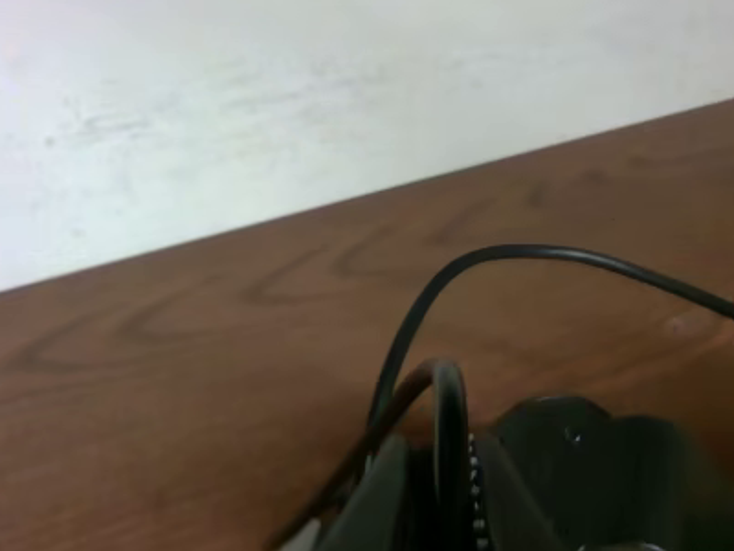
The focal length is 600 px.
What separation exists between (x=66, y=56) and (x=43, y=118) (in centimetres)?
5.9

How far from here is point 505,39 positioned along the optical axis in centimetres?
63.1

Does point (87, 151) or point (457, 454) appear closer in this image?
point (457, 454)

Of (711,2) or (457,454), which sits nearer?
(457,454)

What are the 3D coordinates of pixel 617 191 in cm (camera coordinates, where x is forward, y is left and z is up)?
(68.7, -30.3, 10.1)

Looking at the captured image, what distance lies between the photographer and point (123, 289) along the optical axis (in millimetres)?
610

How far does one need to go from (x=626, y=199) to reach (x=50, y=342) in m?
0.615

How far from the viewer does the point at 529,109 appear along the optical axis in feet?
2.307

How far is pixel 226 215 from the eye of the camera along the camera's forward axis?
652 mm

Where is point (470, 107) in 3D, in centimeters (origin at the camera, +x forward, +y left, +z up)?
(67.1, -12.0, 19.3)

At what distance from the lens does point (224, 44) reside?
1.767 feet

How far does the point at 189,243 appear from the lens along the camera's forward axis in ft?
2.148

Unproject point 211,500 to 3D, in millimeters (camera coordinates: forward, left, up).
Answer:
(451, 110, -162)

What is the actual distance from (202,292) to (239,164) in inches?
5.23

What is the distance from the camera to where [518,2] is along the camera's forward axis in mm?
607

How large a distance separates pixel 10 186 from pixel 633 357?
570mm

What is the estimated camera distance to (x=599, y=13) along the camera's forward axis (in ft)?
2.132

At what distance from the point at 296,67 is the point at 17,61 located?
22.1 cm

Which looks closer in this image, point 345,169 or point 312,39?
point 312,39

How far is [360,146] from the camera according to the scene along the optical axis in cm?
65.4

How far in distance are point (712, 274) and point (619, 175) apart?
0.601 ft

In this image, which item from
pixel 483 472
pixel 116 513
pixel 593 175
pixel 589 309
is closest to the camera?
pixel 483 472

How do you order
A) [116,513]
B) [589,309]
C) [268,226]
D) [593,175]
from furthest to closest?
[593,175] → [268,226] → [589,309] → [116,513]
